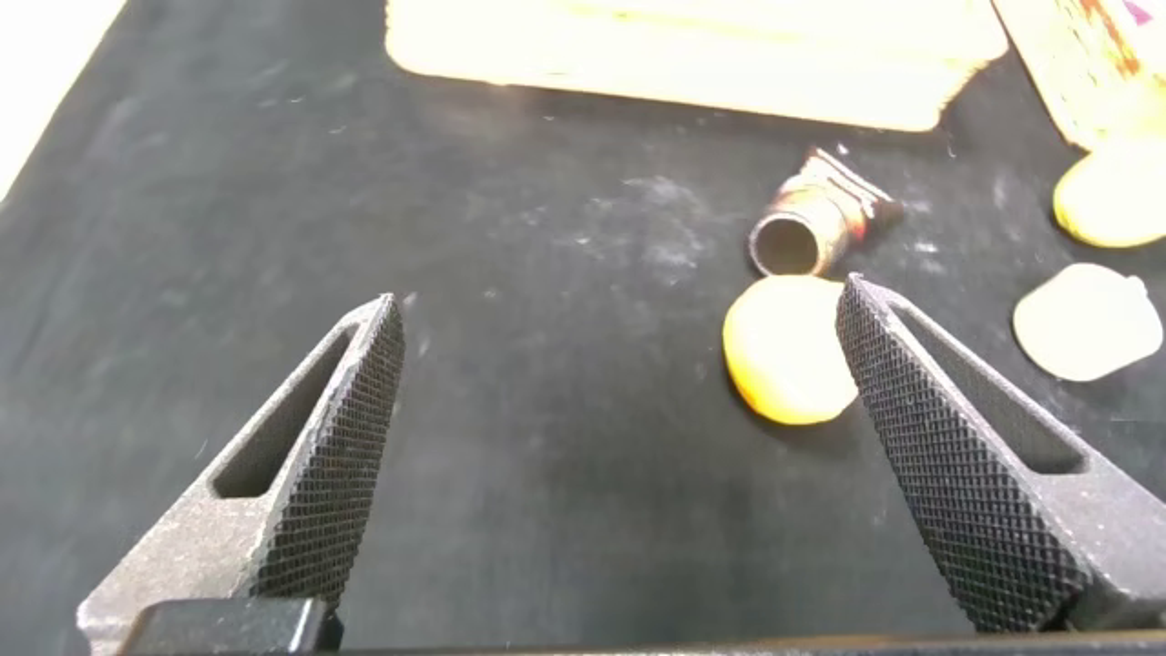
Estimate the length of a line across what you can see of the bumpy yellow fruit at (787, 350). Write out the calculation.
Actual size ≈ 7.2 cm
Opposite edges: (778, 275), (796, 423)
Apparent size = √((796 − 778)² + (423 − 275)²) = 149 px
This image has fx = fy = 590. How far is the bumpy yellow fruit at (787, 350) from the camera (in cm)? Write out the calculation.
Depth = focal length × actual size ÷ apparent size = 590 × 7.2 ÷ 149 = 28.5 cm
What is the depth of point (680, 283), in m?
0.34
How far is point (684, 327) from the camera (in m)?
0.32
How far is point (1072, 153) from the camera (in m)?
0.44
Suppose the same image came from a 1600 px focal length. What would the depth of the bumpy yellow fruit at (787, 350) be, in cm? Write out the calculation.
Depth = focal length × actual size ÷ apparent size = 1600 × 7.2 ÷ 149 = 77.3 cm
